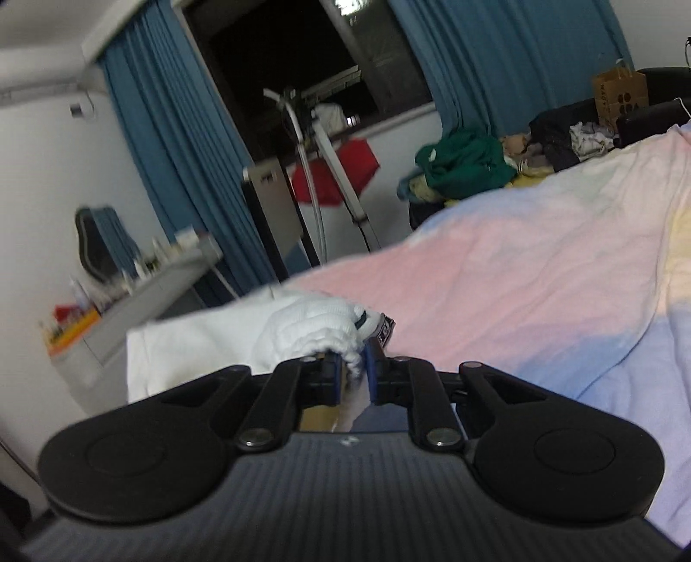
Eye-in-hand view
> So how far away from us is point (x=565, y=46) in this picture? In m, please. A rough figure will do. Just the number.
1.03
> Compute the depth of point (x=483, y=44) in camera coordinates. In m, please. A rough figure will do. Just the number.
1.16
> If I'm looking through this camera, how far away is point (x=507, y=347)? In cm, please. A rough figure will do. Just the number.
30
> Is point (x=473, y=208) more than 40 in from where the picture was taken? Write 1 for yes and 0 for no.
0
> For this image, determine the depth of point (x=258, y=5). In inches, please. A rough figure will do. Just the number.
62
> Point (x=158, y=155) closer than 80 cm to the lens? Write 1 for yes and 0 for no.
0
